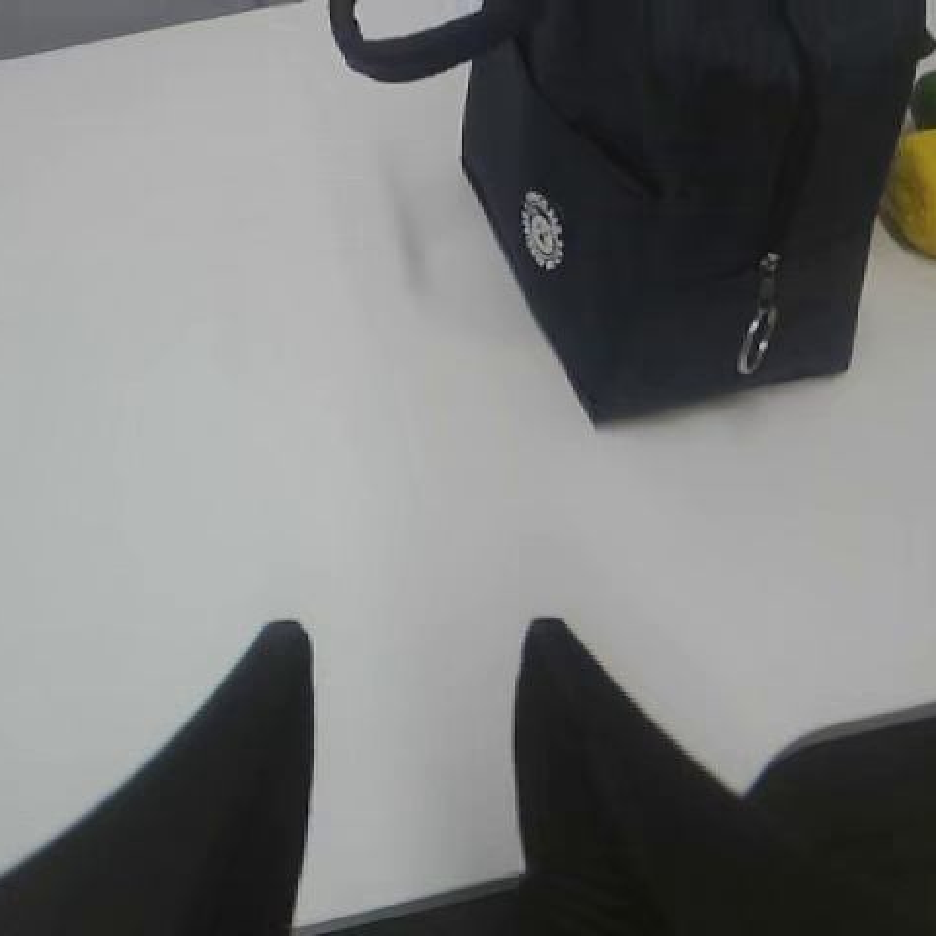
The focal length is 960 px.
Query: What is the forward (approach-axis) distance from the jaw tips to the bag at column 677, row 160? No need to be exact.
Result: roughly 0.24m
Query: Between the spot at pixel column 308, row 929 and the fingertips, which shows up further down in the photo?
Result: the spot at pixel column 308, row 929
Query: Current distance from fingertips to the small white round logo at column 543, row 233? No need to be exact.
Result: roughly 0.32m
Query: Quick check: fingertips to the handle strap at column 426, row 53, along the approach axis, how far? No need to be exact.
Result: roughly 0.28m
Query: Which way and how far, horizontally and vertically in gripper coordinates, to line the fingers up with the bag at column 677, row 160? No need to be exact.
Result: right 0.09m, up 0.05m
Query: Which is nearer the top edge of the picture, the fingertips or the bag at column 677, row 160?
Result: the bag at column 677, row 160
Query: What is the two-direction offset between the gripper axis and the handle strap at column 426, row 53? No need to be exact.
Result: right 0.01m, up 0.08m
